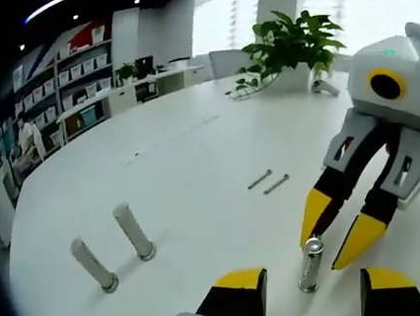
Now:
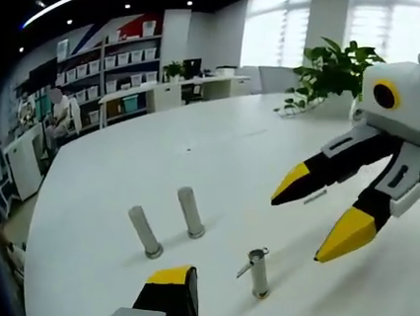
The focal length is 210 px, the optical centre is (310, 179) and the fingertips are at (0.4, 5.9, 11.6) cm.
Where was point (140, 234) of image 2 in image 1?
[89, 269]
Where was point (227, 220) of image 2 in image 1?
[178, 231]
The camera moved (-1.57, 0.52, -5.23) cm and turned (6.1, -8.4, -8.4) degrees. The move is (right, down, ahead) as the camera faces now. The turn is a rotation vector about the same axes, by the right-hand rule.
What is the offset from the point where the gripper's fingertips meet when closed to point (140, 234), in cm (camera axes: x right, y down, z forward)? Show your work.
Same point in image 1: (89, 269)
Lens distortion: too large to triangulate
Depth ≈ 17.0 cm
Right of the camera ≈ -18.9 cm
Down from the camera ≈ 6.1 cm
From the fingertips = (right, down, depth) - fingertips = (-18.9, 6.1, 17.0) - (0.4, 5.9, 11.6) = (-19.3, 0.2, 5.4) cm
Is that point where the fingertips would close? no
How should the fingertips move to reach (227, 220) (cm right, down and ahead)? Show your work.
Same point in image 1: (178, 231)
Lens distortion: too large to triangulate
Depth ≈ 26.9 cm
Right of the camera ≈ -11.5 cm
Down from the camera ≈ 5.7 cm
From the fingertips = (right, down, depth) - fingertips = (-11.5, 5.7, 26.9) - (0.4, 5.9, 11.6) = (-11.9, -0.2, 15.3) cm
Is that point where the fingertips would close? no
